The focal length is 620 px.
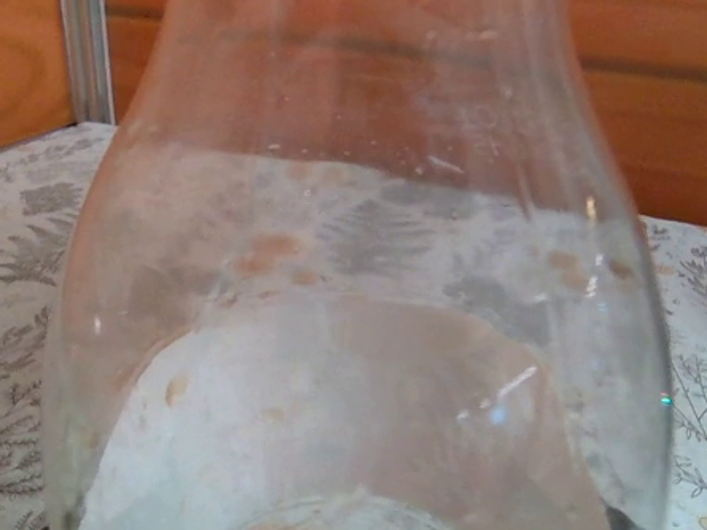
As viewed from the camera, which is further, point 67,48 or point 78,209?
point 67,48

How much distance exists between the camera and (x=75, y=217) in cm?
49.4

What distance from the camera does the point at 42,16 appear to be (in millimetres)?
691

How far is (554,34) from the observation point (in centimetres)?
58.3

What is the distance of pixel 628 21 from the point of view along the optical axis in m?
0.579

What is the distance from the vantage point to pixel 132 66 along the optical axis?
0.743 metres

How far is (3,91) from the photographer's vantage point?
665 millimetres

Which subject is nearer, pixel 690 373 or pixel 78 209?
pixel 690 373

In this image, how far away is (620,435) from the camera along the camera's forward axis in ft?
1.025

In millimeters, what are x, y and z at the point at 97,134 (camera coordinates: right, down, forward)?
(-288, -147, 689)

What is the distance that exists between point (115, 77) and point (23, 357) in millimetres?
524

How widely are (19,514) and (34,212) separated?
31.5 centimetres

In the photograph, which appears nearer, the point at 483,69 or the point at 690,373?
the point at 690,373

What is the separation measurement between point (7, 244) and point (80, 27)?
39.3cm

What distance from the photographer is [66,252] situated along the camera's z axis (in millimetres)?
440

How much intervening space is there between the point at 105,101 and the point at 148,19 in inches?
4.63

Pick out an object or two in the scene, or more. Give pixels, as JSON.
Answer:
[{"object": "short clear bottle", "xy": [352, 290]}]

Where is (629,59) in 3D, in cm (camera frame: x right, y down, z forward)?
(25.9, -19.3, 59.1)
